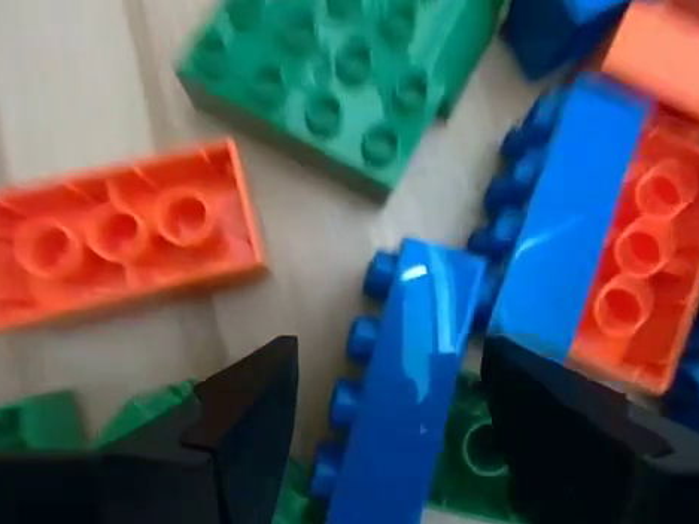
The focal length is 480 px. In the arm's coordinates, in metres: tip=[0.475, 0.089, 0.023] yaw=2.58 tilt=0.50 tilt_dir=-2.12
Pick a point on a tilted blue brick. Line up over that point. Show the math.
Tilted blue brick: at (403, 372)
Going straight down, the gripper lands at: (397, 351)
Error right in the image ≈ 0.000 m
Error up in the image ≈ -0.004 m
Image right, in the arm's axes = (cos(yaw), sin(yaw)) = (cos(2.58), sin(2.58)) = (-0.846, 0.533)
Image up, in the arm's axes = (-sin(yaw), cos(yaw)) = (-0.533, -0.846)
Move = error right × image right + error up × image up = 0.000 × (-0.846, 0.533) + (-0.004) × (-0.533, -0.846) = (0.002, 0.003) m
Goal = tip + move = (0.475, 0.089) + (0.002, 0.003) = (0.477, 0.092) m
Length of the move = √(0.002² + 0.003²) = 0.004 m
Already lined up (within 0.02 m)? 0.004 < 0.02, so yes
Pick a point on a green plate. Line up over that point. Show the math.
Green plate: at (334, 66)
Going straight down, the gripper lands at: (397, 351)
Error right in the image ≈ -0.016 m
Error up in the image ≈ 0.072 m
Image right, in the arm's axes = (cos(yaw), sin(yaw)) = (cos(2.58), sin(2.58)) = (-0.846, 0.533)
Image up, in the arm's axes = (-sin(yaw), cos(yaw)) = (-0.533, -0.846)
Move = error right × image right + error up × image up = -0.016 × (-0.846, 0.533) + 0.072 × (-0.533, -0.846) = (-0.025, -0.069) m
Goal = tip + move = (0.475, 0.089) + (-0.025, -0.069) = (0.450, 0.020) m
Length of the move = √((-0.025)² + (-0.069)²) = 0.073 m
Already lined up (within 0.02 m)? 0.073 ≥ 0.02, so no
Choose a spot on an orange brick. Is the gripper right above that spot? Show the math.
Orange brick: at (111, 232)
Going straight down, the gripper lands at: (397, 351)
Error right in the image ≈ -0.068 m
Error up in the image ≈ 0.028 m
Image right, in the arm's axes = (cos(yaw), sin(yaw)) = (cos(2.58), sin(2.58)) = (-0.846, 0.533)
Image up, in the arm's axes = (-sin(yaw), cos(yaw)) = (-0.533, -0.846)
Move = error right × image right + error up × image up = -0.068 × (-0.846, 0.533) + 0.028 × (-0.533, -0.846) = (0.043, -0.060) m
Goal = tip + move = (0.475, 0.089) + (0.043, -0.060) = (0.518, 0.029) m
Length of the move = √(0.043² + (-0.060)²) = 0.074 m
Lined up (within 0.02 m)? 0.074 ≥ 0.02, so no
